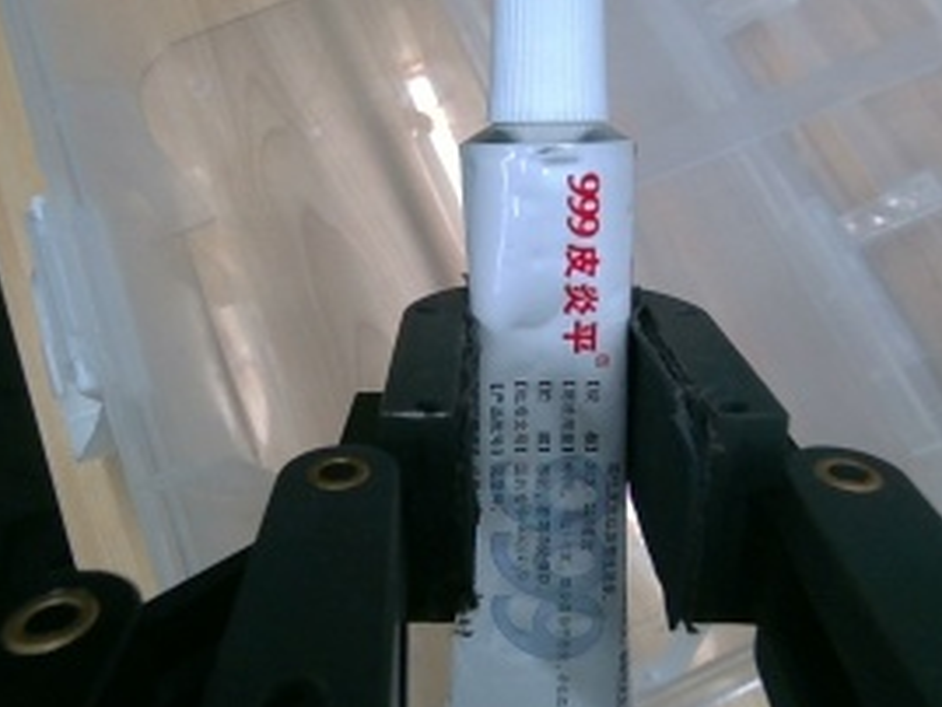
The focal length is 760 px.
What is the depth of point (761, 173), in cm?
32.2
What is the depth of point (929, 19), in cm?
34.6
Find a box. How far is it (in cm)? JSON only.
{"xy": [922, 57], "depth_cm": 33.9}
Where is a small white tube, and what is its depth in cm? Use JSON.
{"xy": [544, 162], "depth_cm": 9.0}
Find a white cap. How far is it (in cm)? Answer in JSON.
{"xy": [544, 15], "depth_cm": 9.2}
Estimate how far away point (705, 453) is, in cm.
7.4
